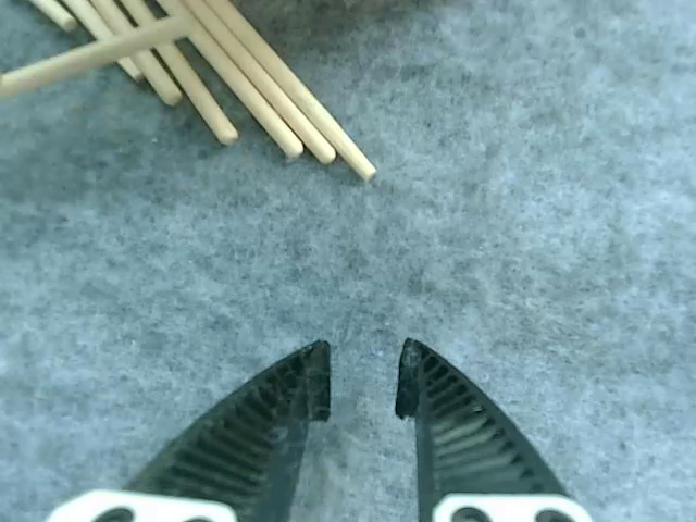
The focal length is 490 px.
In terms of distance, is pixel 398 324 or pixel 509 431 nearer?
pixel 509 431

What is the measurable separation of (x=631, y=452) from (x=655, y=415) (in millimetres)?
13

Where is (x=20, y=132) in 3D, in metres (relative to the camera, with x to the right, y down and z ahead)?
(-0.099, -0.038, 0.142)

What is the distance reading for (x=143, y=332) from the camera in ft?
0.444

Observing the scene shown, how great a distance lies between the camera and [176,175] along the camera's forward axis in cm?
14.3

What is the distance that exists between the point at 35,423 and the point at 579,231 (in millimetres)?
159

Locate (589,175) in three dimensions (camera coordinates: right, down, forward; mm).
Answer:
(69, -26, 147)

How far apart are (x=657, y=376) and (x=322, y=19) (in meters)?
0.145

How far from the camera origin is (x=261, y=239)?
141mm

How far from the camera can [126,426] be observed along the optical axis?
0.131 metres

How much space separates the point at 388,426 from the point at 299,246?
0.056 m

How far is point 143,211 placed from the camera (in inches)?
5.53

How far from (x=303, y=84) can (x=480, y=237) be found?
2.76 inches

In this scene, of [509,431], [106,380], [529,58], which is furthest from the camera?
[529,58]

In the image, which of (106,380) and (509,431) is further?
(106,380)

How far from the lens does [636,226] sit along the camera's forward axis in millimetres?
144

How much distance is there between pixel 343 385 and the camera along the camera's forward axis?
0.136 m

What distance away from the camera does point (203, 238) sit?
14.0 centimetres

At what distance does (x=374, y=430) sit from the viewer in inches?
5.30

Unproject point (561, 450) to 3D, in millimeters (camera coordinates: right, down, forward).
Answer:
(56, 52, 137)

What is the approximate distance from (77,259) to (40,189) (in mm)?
23

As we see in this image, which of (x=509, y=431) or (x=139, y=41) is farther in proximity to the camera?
(x=139, y=41)

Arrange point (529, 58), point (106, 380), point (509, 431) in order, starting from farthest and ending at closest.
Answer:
point (529, 58)
point (106, 380)
point (509, 431)
